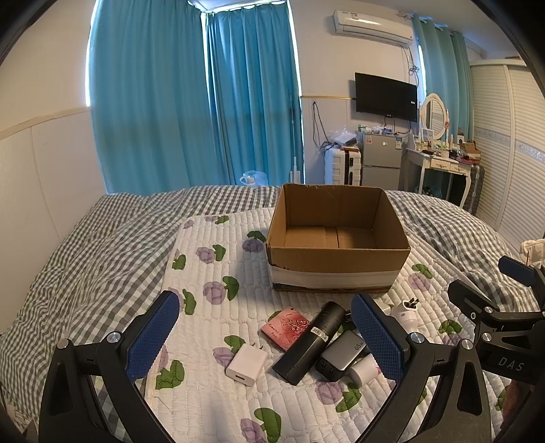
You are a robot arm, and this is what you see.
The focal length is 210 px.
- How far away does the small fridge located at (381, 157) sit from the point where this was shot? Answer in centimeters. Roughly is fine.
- 155 centimeters
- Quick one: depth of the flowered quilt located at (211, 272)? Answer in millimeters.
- 363 millimeters
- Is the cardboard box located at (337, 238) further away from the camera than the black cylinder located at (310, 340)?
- yes
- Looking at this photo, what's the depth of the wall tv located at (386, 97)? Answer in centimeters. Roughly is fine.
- 148 centimeters
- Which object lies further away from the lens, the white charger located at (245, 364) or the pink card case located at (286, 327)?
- the pink card case
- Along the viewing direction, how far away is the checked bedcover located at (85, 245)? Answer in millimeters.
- 485 millimeters
